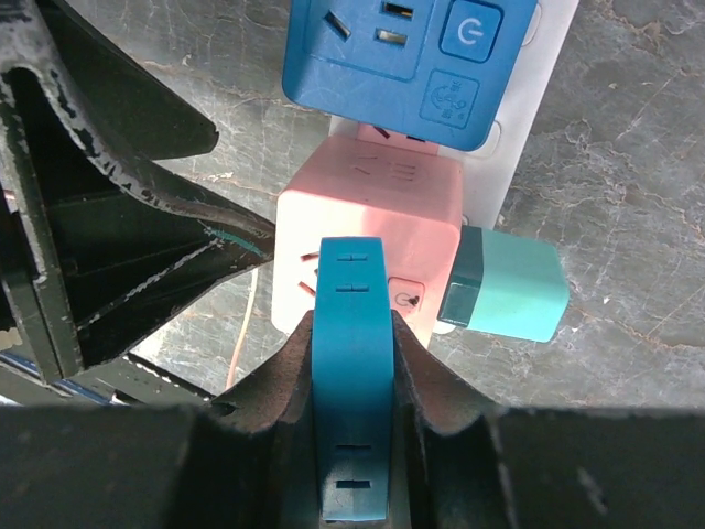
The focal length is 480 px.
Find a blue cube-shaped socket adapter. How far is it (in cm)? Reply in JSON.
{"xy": [399, 65], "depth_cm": 12.3}
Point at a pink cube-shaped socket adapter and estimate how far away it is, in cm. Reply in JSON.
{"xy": [370, 190], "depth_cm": 15.7}
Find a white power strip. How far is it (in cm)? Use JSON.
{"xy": [490, 164], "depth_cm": 19.6}
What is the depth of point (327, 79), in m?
0.128
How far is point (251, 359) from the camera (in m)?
0.320
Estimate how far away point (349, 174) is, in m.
0.165
